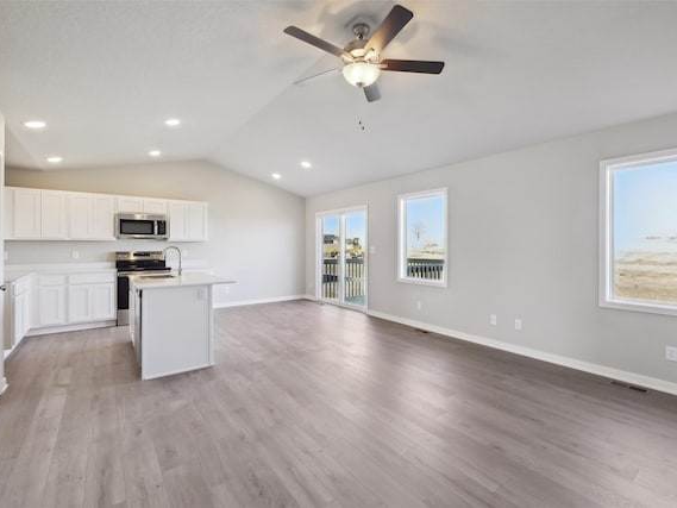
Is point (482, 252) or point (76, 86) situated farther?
point (482, 252)

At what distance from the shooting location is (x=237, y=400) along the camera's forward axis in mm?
2983

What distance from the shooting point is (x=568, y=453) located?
210 cm

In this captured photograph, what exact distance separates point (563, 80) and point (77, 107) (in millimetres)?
4415

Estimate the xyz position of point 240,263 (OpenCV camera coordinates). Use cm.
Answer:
(-214, 21, 756)

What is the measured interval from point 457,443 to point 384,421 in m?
0.54

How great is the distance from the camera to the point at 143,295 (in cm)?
350

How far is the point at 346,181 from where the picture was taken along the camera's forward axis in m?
6.57

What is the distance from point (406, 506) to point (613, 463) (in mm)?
1369

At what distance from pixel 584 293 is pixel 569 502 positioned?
95.7 inches

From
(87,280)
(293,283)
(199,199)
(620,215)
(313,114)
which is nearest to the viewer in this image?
(620,215)

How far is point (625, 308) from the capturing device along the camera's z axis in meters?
3.19

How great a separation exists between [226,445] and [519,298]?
3.54 metres

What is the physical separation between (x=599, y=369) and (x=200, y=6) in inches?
182

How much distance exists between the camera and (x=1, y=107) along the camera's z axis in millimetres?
3093

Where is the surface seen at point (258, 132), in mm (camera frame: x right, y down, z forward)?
(-1224, -1881, 5288)

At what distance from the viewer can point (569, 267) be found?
3.59 m

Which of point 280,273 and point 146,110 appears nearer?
point 146,110

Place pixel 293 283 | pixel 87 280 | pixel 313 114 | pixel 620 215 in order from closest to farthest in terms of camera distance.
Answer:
pixel 620 215 → pixel 313 114 → pixel 87 280 → pixel 293 283

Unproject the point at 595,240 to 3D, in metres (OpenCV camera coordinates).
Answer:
(2.67, -0.14, 3.39)

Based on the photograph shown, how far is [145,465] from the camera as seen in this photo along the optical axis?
83.3 inches

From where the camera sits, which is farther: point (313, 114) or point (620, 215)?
point (313, 114)

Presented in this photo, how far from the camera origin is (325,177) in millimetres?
6662
